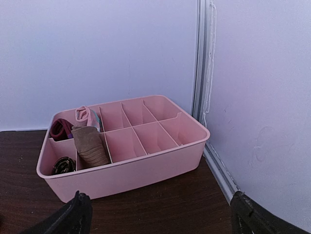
left or right of the jaws: the pink divided tray at (x=146, y=166)
=> Relative to my fingers, the pink divided tray at (x=146, y=166) is on my left.
Give me the depth of the pink divided tray at (x=146, y=166). [cm]
=> Along the camera's viewing axis, the pink divided tray at (x=146, y=166) is 25.0 centimetres out.
